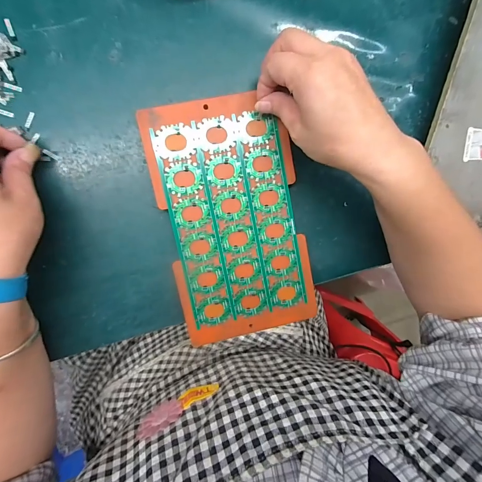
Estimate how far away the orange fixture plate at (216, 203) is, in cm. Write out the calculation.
Edges: (206, 98), (263, 330)
Physical size ≈ 24.1 cm
Apparent size = √((263 − 206)² + (330 − 98)²) = 239 px
Focal length ≈ 280 px
Depth = focal length × physical size ÷ apparent size = 280 × 24.1 ÷ 239 = 28.2 cm
